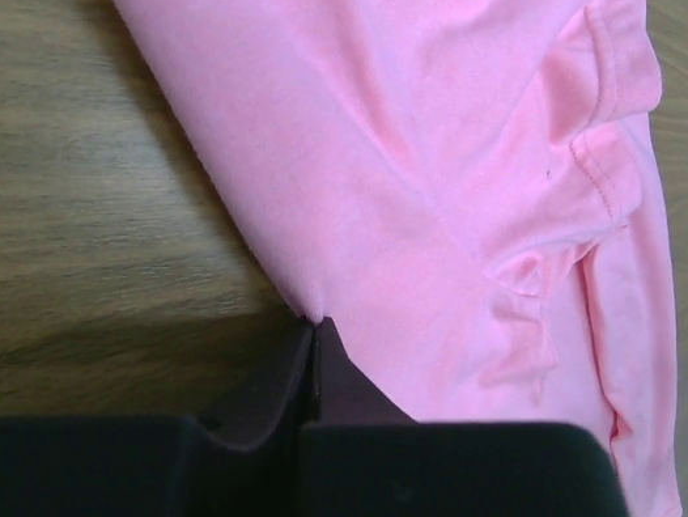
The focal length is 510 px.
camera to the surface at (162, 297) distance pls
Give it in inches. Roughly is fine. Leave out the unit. 5
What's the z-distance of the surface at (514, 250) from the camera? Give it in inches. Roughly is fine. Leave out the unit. 8
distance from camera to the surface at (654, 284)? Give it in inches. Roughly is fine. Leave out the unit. 12
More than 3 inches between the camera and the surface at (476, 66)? Yes.
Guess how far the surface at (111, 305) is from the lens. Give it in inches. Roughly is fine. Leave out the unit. 4
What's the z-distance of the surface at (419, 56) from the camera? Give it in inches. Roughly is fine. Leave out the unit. 6
